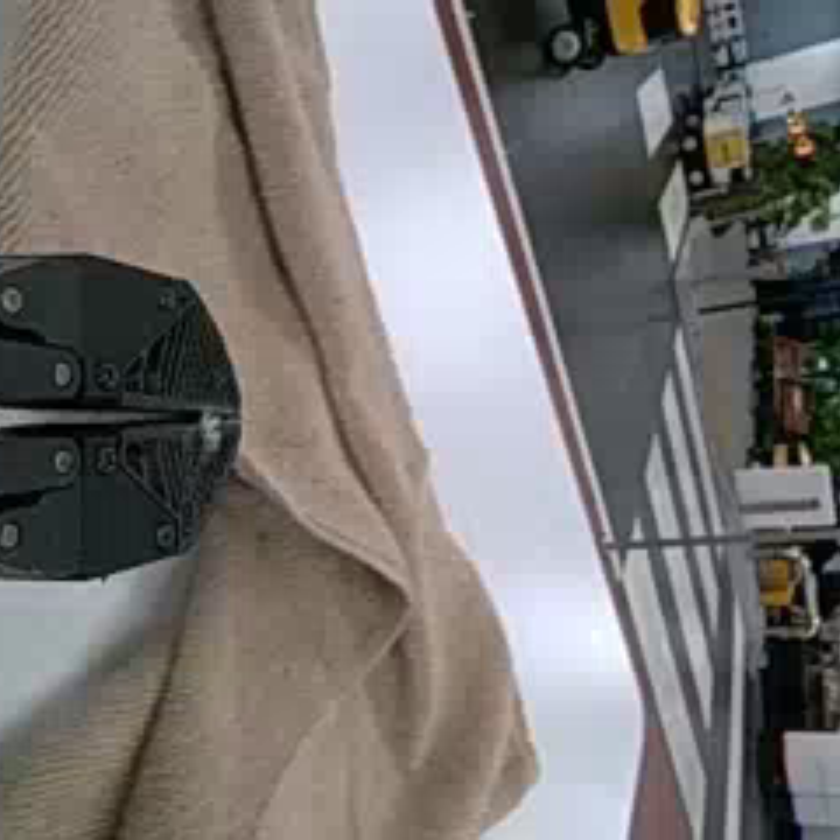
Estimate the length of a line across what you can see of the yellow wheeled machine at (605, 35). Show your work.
Physical size ≈ 70.0 cm
Edges: (547, 35), (691, 35)
Size in the image = 691 - 547 = 144 px
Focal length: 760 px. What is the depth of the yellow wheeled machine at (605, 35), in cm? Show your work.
Distance = focal length × physical size / size in the image = 760 × 70.0 / 144 = 369.4 cm
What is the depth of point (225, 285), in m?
0.290
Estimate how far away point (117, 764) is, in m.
0.230
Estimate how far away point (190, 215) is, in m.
0.276
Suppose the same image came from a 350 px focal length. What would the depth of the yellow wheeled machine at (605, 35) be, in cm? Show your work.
Distance = focal length × physical size / size in the image = 350 × 70.0 / 144 = 170.1 cm
